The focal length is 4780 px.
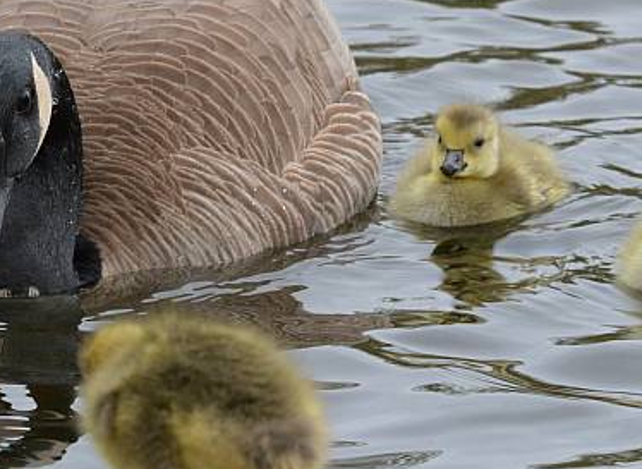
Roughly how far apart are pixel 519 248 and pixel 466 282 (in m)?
0.91

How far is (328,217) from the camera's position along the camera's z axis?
1907cm

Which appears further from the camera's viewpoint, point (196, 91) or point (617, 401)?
point (196, 91)

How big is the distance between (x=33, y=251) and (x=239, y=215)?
1226mm

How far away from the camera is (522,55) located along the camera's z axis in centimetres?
2270

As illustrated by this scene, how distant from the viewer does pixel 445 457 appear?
13.8 meters

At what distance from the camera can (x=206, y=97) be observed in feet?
60.2

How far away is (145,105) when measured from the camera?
18078 mm

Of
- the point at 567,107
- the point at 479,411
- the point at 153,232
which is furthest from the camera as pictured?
the point at 567,107

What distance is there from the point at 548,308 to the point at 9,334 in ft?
6.15

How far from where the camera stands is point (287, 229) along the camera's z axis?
18569 mm

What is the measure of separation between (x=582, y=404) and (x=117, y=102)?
3.87m

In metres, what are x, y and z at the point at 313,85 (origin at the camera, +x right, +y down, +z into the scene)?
(-0.03, -0.62, 19.78)

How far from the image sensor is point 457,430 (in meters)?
14.3

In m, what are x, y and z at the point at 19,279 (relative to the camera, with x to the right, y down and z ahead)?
(-1.07, 0.16, 17.01)

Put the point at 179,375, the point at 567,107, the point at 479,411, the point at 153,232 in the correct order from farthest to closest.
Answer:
the point at 567,107 → the point at 153,232 → the point at 479,411 → the point at 179,375

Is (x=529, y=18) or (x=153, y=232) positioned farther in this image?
(x=529, y=18)

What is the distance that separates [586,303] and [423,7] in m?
7.43

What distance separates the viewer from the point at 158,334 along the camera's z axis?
10.6m

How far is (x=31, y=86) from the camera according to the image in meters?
16.7

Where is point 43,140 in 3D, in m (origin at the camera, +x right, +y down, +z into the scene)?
(-1.00, -0.34, 17.26)

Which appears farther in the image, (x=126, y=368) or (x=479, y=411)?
(x=479, y=411)

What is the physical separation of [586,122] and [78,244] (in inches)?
153
